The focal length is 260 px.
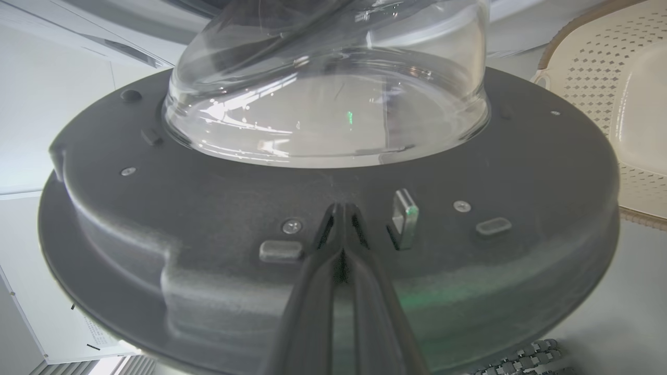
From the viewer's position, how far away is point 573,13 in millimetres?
246

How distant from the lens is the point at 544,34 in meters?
0.310

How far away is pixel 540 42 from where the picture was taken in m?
0.344

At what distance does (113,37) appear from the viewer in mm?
283

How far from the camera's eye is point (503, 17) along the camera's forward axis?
0.891 feet

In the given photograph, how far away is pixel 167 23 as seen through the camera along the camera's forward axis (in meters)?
0.269

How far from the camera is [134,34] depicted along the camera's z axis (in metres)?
0.280

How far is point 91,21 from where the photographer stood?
0.793 ft

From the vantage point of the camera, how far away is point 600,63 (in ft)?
0.920
